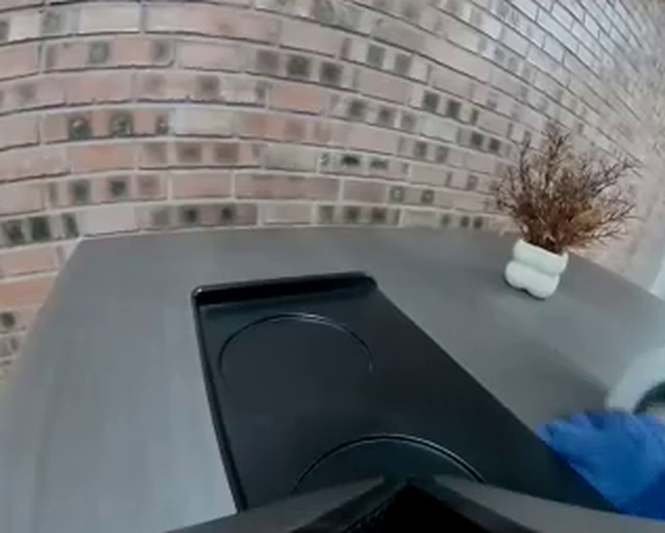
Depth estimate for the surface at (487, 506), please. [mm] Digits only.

65

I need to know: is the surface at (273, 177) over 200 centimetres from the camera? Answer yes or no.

no

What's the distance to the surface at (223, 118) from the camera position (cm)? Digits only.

59.3

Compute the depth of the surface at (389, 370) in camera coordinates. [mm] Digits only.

150

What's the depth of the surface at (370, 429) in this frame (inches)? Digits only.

4.9

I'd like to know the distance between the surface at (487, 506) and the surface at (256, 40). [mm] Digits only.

718

